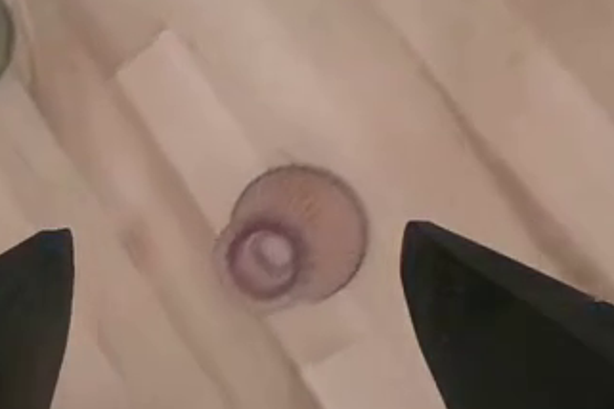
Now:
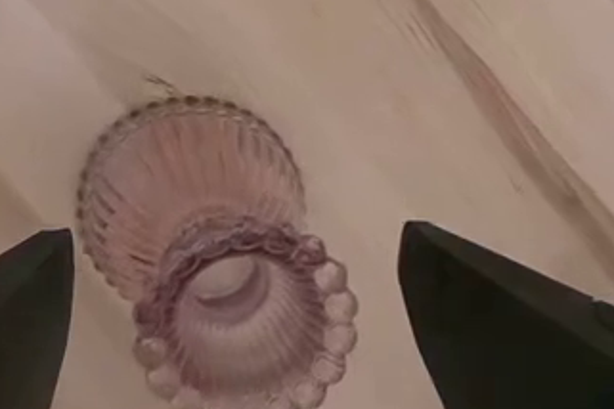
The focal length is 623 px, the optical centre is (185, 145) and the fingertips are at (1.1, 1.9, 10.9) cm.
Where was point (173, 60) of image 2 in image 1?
[297, 144]
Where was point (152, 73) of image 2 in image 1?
[284, 151]
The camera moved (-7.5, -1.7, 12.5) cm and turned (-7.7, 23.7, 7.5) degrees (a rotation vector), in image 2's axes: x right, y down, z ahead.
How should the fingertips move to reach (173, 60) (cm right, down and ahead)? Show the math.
Same point in image 1: (297, 144)
Lens distortion: small
Without the rotation = (297, 144) rotated by (7.7, -23.7, -7.5) degrees = (29, 61)
Disparity in x = 29 − 173 = -144 px
Pixels from centre = 29 − 185 = -156 px
Depth = (focal length × move right − pixels from centre × move ahead) / disparity = (623 × (-7.5) − (-156) × 12.5) / (-144) = (-4672.5 − (-1950)) / (-144) = -2722.5 / (-144) = 18.9 cm
Right of the camera = (x − centre x) × depth / focal length = (173 − 185) × 18.9 / 623 = -0.4 cm
Down from the camera = (y − centre y) × depth / focal length = (60 − 145) × 18.9 / 623 = -2.6 cm
From the fingertips = (right, down, depth) − fingertips = (-0.4, -2.6, 18.9) − (1.1, 1.9, 10.9) = (-1.5, -4.5, 8.0) cm
Between the fingers? no
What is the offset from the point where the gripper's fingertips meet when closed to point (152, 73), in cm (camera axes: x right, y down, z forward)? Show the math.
Same point in image 1: (284, 151)
Lens distortion: small
Without the rotation = (284, 151) rotated by (7.7, -23.7, -7.5) degrees = (16, 69)
Disparity in x = 16 − 152 = -136 px
Pixels from centre = 16 − 185 = -169 px
Depth = (focal length × move right − pixels from centre × move ahead) / disparity = (623 × (-7.5) − (-169) × 12.5) / (-136) = (-4672.5 − (-2112.5)) / (-136) = -2560 / (-136) = 18.8 cm
Right of the camera = (x − centre x) × depth / focal length = (152 − 185) × 18.8 / 623 = -1.0 cm
Down from the camera = (y − centre y) × depth / focal length = (73 − 145) × 18.8 / 623 = -2.2 cm
From the fingertips = (right, down, depth) − fingertips = (-1.0, -2.2, 18.8) − (1.1, 1.9, 10.9) = (-2.1, -4.1, 7.9) cm
Between the fingers? no
